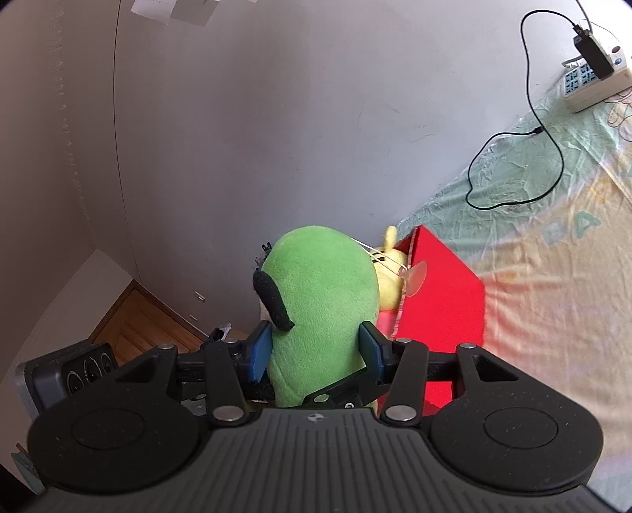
The estimated depth of point [518, 50] from the camera is 36.4 cm.
Point [520, 348] has a depth from the camera of 22.4 cm.
The camera sees point [148, 252] at a depth of 178.5 cm.
